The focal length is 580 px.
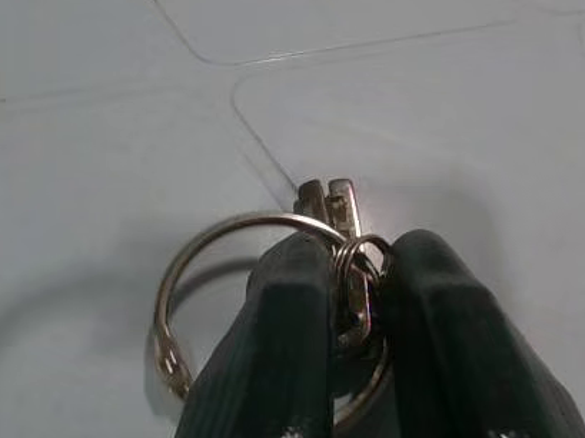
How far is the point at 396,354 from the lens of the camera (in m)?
0.091

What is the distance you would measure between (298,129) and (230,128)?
1.5 centimetres

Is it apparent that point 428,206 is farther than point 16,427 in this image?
Yes

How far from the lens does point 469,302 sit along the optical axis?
0.243 ft

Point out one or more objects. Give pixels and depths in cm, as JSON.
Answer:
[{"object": "keys", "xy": [355, 304], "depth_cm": 11.2}]

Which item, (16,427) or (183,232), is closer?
(16,427)

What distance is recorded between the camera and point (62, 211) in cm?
11.4

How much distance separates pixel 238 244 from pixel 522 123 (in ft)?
0.258

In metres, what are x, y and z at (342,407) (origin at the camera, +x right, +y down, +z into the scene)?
(0.009, 0.033, 0.102)

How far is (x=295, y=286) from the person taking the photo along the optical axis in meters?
0.082

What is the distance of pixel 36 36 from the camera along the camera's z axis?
14.4 cm

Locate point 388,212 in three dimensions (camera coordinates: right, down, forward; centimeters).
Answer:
(2.0, -0.1, 12.0)

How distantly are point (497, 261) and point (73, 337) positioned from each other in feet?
0.261

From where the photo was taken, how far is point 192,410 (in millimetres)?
71

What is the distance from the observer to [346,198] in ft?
0.398

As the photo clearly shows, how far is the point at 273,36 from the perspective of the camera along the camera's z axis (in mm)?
155

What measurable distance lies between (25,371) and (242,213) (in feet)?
0.155
